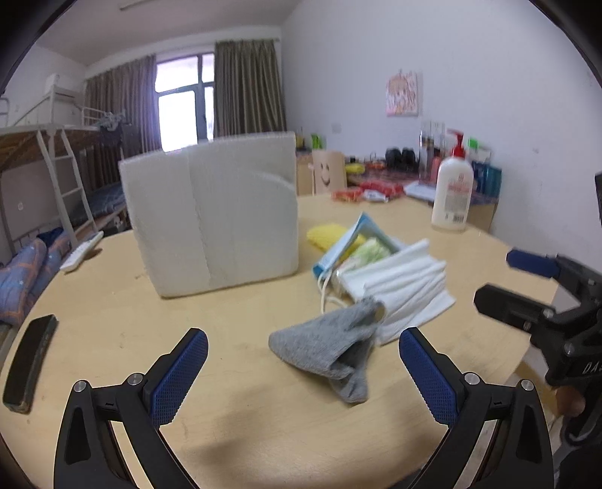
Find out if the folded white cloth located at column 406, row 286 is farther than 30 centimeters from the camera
No.

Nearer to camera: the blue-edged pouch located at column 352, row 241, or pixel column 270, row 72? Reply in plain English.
In this photo, of the blue-edged pouch located at column 352, row 241 and pixel column 270, row 72, the one closer to the camera is the blue-edged pouch located at column 352, row 241.

